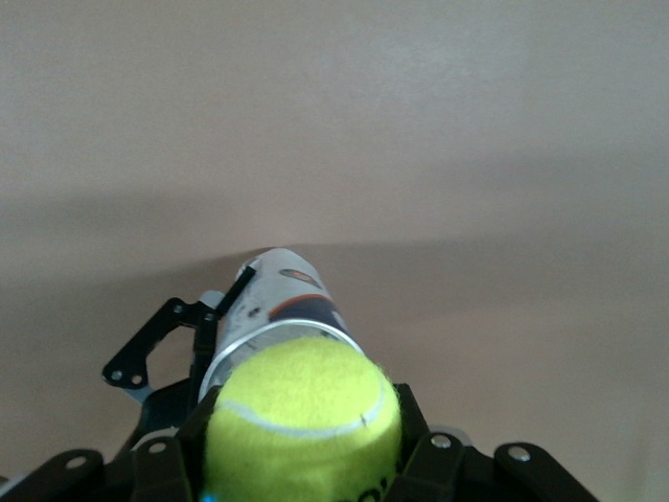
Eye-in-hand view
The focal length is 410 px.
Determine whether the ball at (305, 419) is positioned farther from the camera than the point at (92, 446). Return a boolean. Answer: false
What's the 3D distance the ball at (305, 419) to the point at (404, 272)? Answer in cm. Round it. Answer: Around 30 centimetres, point to point.
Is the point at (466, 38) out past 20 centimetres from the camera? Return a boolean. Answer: true
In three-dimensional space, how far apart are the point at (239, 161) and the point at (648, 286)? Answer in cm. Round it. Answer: Looks like 46 centimetres.
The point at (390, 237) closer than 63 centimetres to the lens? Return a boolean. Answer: true
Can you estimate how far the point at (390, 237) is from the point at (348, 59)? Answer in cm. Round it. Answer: Straight line: 16 centimetres.
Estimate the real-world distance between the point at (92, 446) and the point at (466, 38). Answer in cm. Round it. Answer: Roughly 51 centimetres.
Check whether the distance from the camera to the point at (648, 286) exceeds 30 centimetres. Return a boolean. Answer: true
